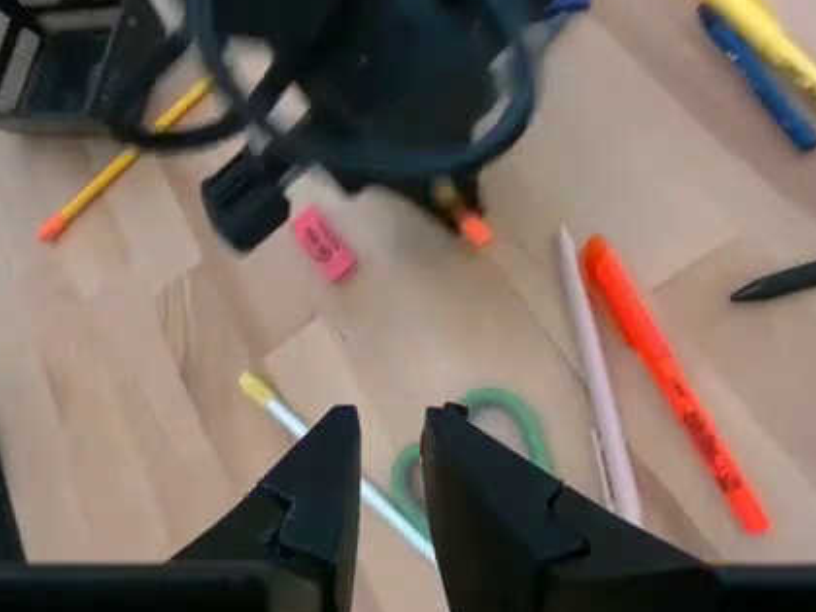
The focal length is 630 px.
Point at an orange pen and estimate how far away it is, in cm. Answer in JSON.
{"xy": [603, 269], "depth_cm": 28.6}
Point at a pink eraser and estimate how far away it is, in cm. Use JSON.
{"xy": [323, 243], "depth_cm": 35.0}
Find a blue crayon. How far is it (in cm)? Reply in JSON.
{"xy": [797, 131], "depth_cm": 26.9}
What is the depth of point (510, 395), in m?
0.29
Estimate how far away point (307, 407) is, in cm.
33.7
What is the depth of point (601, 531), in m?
0.06
